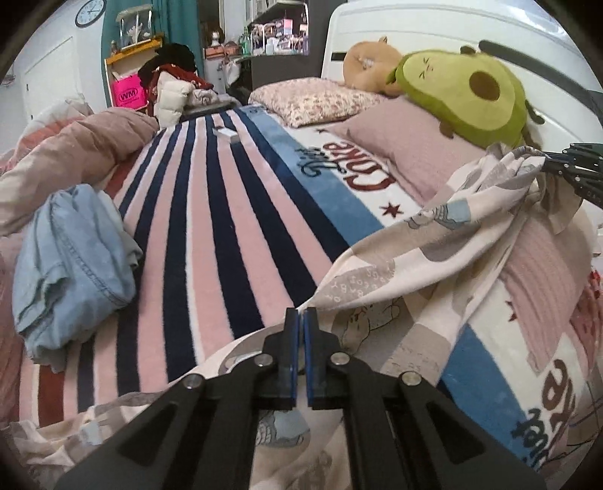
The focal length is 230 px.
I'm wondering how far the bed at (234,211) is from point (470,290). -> around 13.2 inches
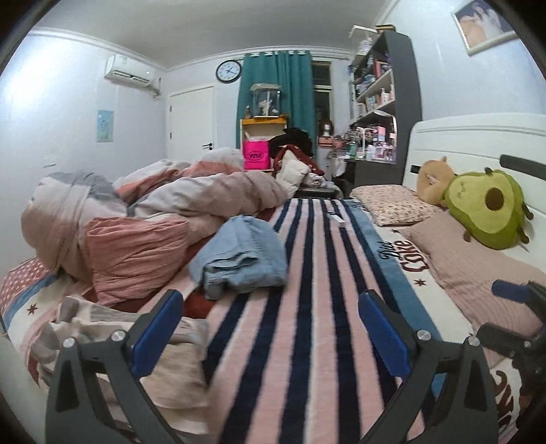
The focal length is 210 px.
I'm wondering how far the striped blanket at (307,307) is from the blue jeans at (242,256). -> around 7.0 inches
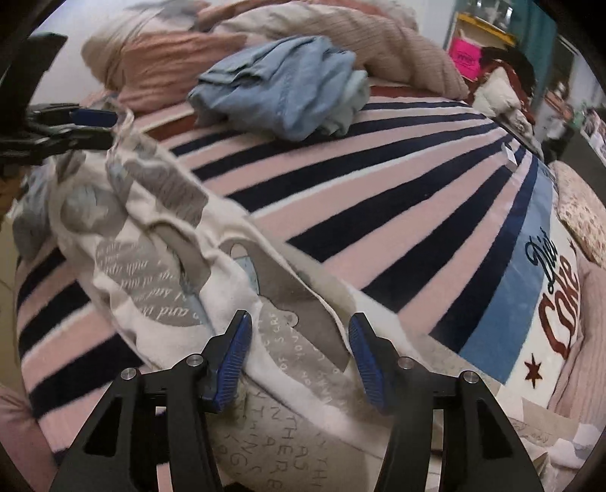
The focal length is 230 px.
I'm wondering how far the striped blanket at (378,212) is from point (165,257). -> around 7.4 inches
